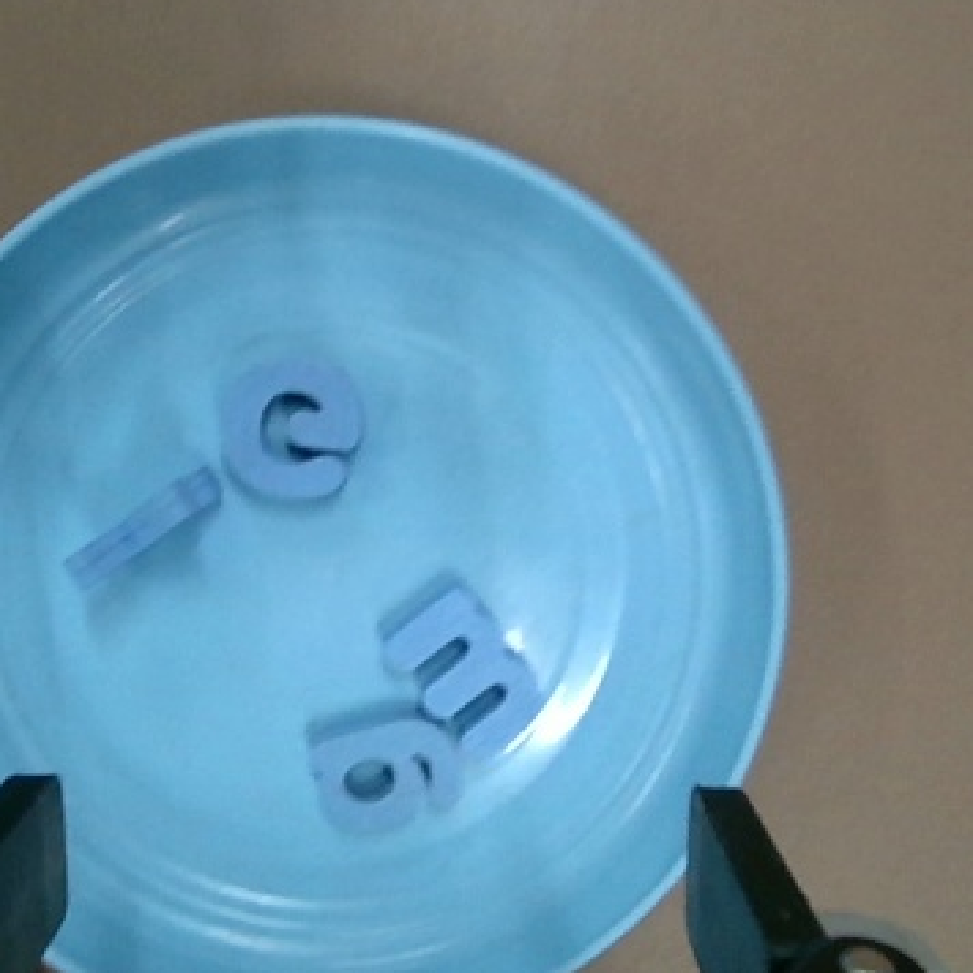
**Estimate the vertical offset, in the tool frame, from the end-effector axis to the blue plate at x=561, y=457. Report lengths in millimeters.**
50 mm up.

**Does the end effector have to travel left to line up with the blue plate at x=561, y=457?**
No

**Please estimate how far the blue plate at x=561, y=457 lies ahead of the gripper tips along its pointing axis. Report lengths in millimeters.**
84 mm.

